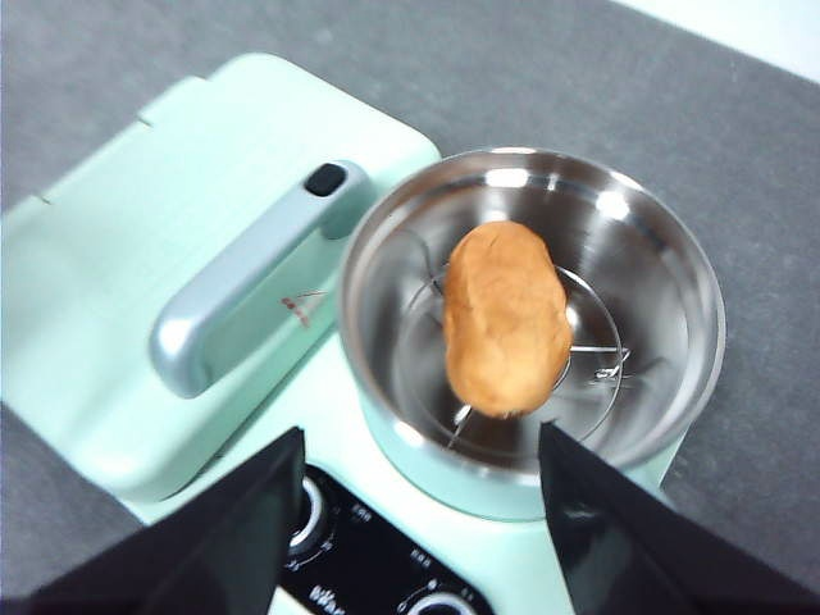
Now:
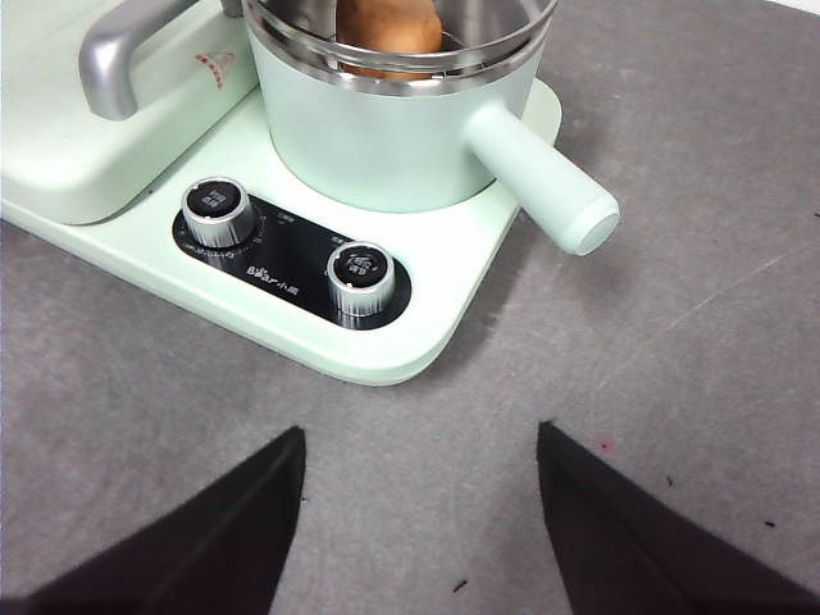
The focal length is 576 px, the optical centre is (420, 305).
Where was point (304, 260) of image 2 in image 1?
[376, 581]
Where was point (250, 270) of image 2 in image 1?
[314, 593]
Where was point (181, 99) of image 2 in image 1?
[261, 359]
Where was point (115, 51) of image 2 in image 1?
[187, 335]
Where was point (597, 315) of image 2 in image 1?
out of view
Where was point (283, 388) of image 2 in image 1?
out of view
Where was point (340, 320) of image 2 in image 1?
out of view
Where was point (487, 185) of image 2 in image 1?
hidden
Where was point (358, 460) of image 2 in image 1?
out of view
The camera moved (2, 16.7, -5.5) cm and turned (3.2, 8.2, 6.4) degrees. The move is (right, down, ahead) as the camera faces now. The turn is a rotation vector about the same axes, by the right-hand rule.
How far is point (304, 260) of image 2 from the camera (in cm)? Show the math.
In image 1: (376, 581)
Lens distortion: small
Corrected for the turn = (376, 581) rotated by (-3.2, -8.2, -6.4) degrees = (324, 635)
Disparity in y = 635 - 260 = 375 px
Pixels from centre = 635 - 305 = 330 px
Depth = (focal length * move down - pixels from centre * move ahead) / disparity = (576 * 16.7 - 330 * (-5.5)) / 375 = (9619.2 - (-1815)) / 375 = 11434.2 / 375 = 30.5 cm
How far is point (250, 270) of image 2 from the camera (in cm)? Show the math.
In image 1: (314, 593)
Lens distortion: small
Corrected for the turn = (314, 593) rotated by (-3.2, -8.2, -6.4) degrees = (259, 661)
Disparity in y = 661 - 270 = 391 px
Pixels from centre = 661 - 305 = 356 px
Depth = (focal length * move down - pixels from centre * move ahead) / disparity = (576 * 16.7 - 356 * (-5.5)) / 391 = (9619.2 - (-1958)) / 391 = 11577.2 / 391 = 29.6 cm
